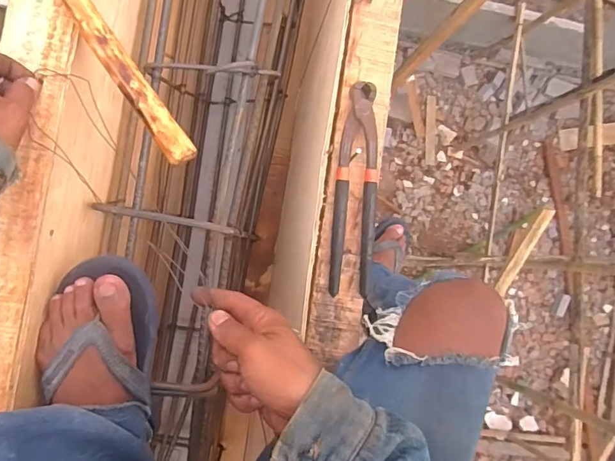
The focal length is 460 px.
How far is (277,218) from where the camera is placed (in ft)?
3.142

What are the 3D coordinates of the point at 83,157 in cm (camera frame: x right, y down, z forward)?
(-22.4, -7.3, 45.8)

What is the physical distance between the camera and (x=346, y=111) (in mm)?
484

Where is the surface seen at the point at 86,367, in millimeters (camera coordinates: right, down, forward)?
(-195, 121, 404)

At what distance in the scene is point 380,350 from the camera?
0.446 m

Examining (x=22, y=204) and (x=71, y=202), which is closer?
(x=22, y=204)

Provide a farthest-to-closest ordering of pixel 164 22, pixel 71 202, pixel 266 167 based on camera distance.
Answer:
pixel 266 167, pixel 164 22, pixel 71 202

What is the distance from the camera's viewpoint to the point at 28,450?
27.2 centimetres

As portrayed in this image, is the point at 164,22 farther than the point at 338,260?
Yes

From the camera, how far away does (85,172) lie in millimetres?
470

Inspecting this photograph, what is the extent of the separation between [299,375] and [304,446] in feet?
0.146

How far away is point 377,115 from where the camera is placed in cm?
49.1

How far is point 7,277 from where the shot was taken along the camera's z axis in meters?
0.392

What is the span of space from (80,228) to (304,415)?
31.1 cm

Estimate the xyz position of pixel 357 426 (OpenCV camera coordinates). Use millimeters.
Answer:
(33, 129, 306)

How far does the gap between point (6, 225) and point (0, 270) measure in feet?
0.128

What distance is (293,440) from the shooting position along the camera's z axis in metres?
0.307

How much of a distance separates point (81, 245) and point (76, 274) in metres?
0.073

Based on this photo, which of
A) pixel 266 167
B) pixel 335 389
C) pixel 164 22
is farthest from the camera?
pixel 266 167

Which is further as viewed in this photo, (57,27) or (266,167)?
(266,167)

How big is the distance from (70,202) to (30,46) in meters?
0.141

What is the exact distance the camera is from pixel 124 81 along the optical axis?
39.1cm

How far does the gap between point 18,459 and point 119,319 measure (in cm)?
16.3
